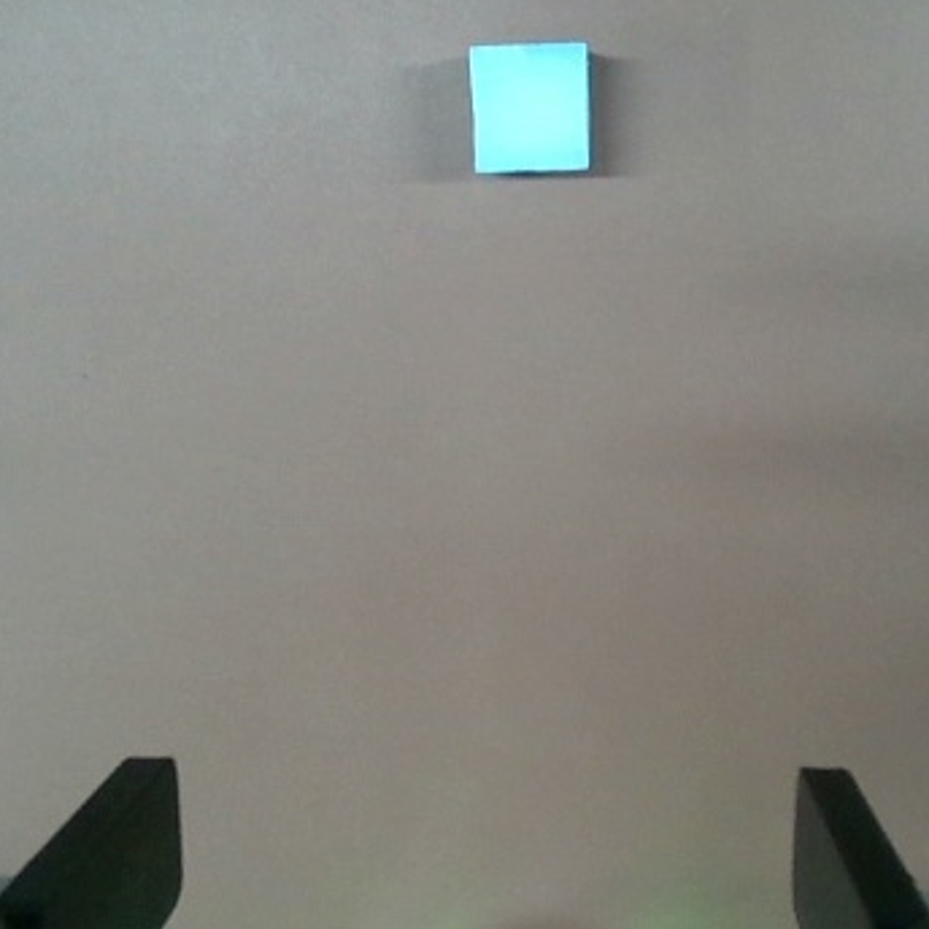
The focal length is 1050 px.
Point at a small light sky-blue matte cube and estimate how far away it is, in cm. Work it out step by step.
Pixel: (530, 85)
Opposite edges: (530, 44), (530, 171)
Apparent size = 171 − 44 = 127 px
Physical size ≈ 6.1 cm
Distance = focal length × physical size / apparent size = 1050 × 6.1 / 127 = 50.4 cm
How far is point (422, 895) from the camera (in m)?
0.72
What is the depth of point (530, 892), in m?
0.72
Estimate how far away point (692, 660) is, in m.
0.66
